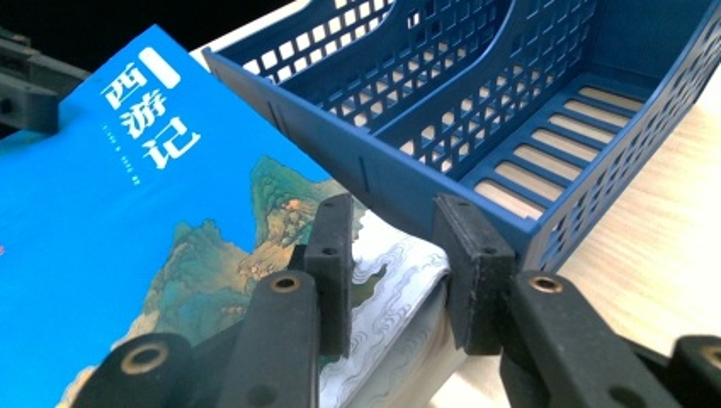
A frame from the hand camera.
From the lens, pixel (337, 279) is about 3 inches away.
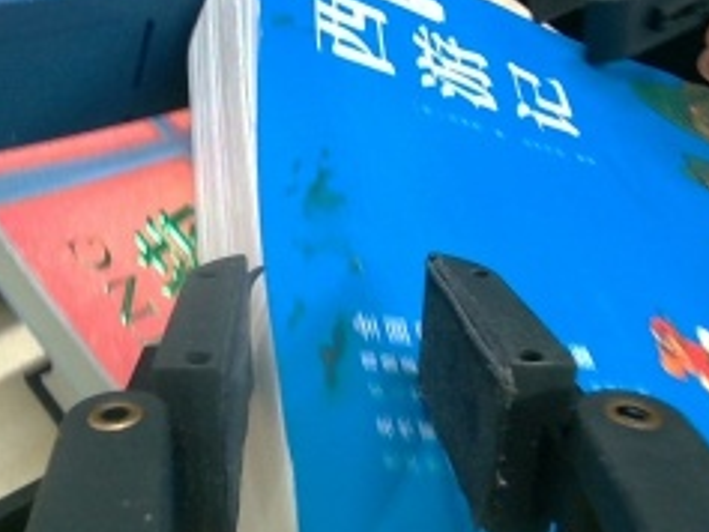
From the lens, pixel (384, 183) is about 5 inches away.
